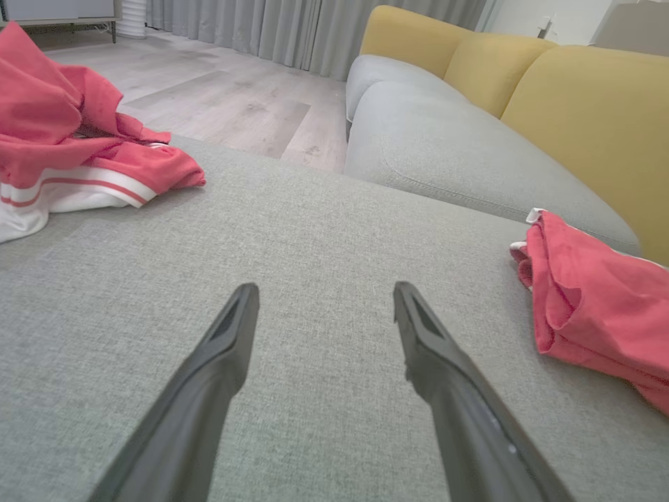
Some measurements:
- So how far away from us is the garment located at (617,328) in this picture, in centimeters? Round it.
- 21cm or so.
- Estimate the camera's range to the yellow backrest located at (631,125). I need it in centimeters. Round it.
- 83cm or so.
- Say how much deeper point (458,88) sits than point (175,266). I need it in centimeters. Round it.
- 192cm behind.
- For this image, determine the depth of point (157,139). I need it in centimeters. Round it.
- Looks like 30cm.
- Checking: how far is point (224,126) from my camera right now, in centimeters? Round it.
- I'd estimate 154cm.
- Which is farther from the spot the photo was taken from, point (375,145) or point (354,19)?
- Farther: point (354,19)
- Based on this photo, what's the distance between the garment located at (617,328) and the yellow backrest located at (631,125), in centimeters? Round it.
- Around 91cm.
